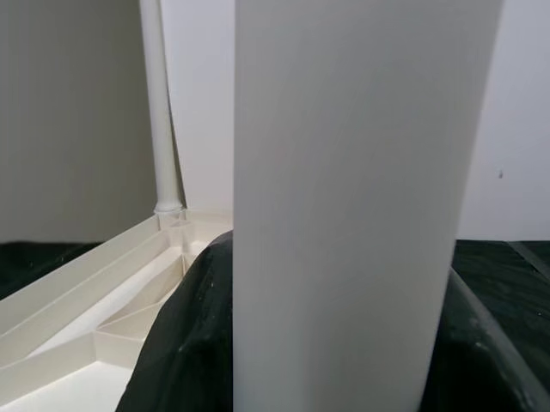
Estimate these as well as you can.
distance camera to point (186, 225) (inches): 22.6
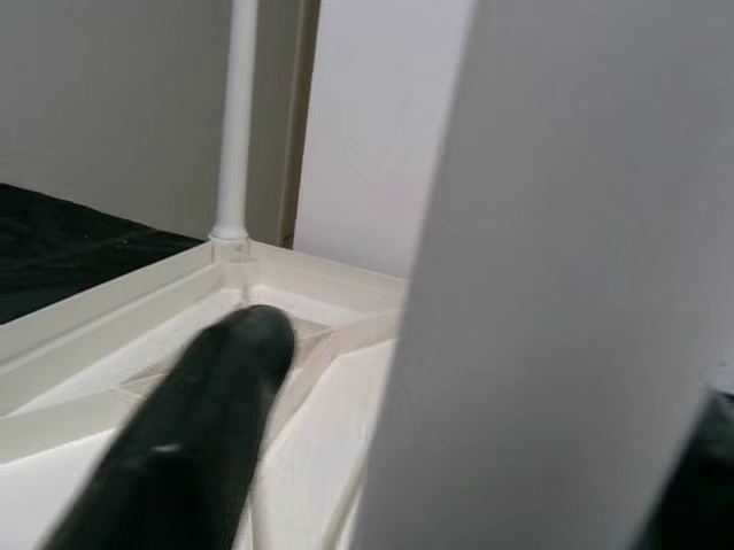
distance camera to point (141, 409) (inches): 2.6
